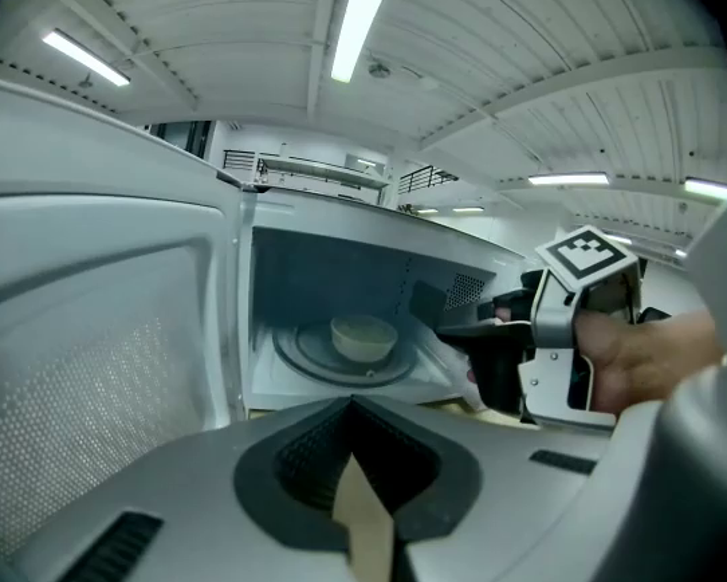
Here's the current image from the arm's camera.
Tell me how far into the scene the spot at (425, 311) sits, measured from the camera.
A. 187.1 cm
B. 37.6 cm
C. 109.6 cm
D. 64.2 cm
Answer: B
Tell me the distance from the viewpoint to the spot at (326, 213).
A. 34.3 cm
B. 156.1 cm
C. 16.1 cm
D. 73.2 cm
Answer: C
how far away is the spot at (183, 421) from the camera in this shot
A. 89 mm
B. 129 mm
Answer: A
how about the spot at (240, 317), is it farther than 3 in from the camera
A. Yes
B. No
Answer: A
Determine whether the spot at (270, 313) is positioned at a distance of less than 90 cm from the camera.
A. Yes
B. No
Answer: A
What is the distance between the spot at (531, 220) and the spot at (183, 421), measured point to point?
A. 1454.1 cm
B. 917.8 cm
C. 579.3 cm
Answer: C
